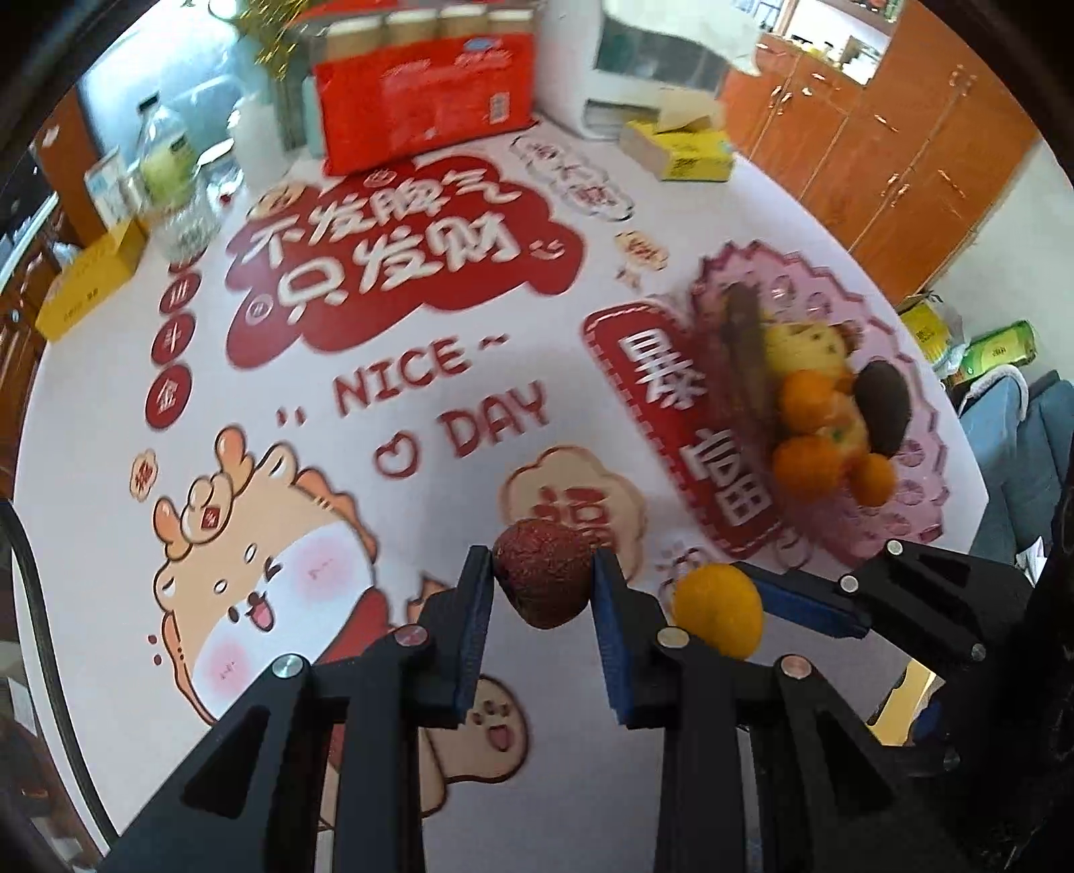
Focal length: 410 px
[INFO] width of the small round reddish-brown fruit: 1 inch
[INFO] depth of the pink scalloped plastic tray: 11 inches
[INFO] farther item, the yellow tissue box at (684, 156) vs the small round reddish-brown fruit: the yellow tissue box
